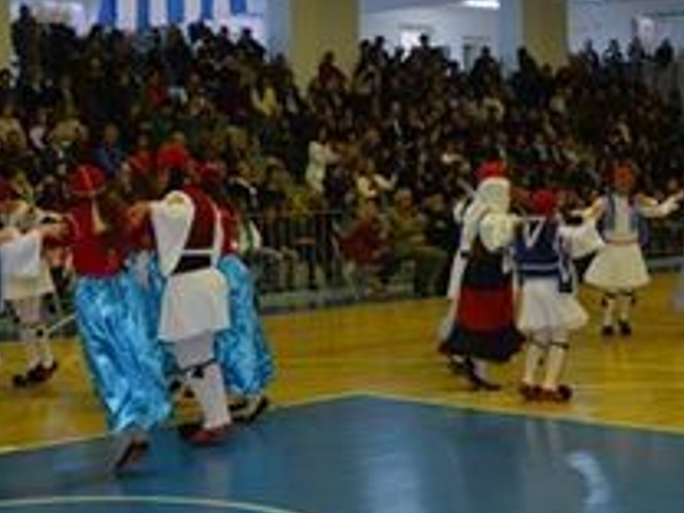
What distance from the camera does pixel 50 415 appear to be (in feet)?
39.1

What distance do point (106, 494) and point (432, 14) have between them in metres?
34.9

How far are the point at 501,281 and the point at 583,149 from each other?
18218mm

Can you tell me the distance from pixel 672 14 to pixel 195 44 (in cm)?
1674

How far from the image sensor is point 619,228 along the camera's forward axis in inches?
641

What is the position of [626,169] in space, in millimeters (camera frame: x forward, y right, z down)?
(15944, 2899, -889)

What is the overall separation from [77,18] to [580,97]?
11914 millimetres

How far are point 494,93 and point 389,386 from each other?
687 inches

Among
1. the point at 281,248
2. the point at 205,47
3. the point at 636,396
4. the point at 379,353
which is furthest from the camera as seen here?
the point at 205,47

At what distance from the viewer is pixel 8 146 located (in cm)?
1949

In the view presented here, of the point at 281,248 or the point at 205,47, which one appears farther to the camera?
the point at 205,47

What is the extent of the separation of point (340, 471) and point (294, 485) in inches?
18.0

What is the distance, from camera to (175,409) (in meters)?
12.0

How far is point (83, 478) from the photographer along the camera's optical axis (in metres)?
9.52

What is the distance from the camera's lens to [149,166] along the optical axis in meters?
10.3

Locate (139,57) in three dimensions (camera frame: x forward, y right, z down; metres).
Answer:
(24.86, -3.22, -3.17)

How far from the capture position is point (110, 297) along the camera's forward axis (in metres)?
9.88

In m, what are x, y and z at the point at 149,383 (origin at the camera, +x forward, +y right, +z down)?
(9.75, -1.18, 0.78)

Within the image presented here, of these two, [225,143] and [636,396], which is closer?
[636,396]

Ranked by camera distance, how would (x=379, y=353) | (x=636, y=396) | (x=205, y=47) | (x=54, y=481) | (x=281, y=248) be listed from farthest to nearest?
(x=205, y=47) > (x=281, y=248) > (x=379, y=353) > (x=636, y=396) > (x=54, y=481)

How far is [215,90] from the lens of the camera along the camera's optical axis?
24.4 m

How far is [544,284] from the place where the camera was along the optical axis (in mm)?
11962

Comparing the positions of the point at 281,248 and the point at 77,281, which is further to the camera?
the point at 281,248
